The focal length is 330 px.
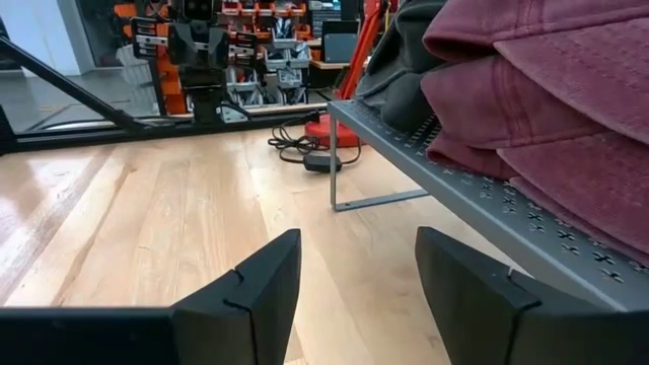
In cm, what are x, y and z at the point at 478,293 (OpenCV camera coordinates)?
(3.3, 2.3, 7.0)

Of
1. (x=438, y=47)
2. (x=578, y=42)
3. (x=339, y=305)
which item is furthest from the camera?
(x=339, y=305)

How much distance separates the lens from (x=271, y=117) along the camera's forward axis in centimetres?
72.1

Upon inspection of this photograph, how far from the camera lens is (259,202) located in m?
0.415

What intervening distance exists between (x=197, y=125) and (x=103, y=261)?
14.67 inches

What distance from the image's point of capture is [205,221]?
1.242 feet

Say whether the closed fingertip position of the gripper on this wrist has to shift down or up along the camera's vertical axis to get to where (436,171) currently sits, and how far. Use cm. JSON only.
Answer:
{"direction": "up", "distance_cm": 2.6}

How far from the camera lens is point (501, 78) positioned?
15.8 centimetres

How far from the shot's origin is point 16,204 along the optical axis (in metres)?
0.409

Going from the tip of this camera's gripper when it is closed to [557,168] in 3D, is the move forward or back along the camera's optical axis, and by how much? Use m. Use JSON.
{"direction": "forward", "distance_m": 0.034}

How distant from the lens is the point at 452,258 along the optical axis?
0.080 meters

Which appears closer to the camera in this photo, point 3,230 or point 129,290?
point 129,290

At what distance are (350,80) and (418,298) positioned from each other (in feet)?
1.371

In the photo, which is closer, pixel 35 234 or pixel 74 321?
pixel 74 321

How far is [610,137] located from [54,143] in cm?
74.7

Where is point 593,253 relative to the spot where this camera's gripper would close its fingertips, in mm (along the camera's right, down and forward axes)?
(95, 9, 19)

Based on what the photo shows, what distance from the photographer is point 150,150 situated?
21.82 inches

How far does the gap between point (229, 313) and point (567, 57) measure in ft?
0.533

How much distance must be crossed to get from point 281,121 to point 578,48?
0.591 metres

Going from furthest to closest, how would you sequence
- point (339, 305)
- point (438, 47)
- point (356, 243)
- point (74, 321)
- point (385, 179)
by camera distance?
point (385, 179), point (356, 243), point (339, 305), point (438, 47), point (74, 321)

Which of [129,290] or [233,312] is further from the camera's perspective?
[129,290]

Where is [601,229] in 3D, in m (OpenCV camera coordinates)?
(0.110, 0.018, 0.129)

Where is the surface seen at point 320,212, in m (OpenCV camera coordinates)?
(-0.006, 0.033, 0.395)

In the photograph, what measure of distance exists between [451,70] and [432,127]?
2.91 inches

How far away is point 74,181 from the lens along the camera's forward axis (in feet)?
1.504

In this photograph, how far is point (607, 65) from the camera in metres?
0.127

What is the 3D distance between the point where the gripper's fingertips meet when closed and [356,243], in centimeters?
24.2
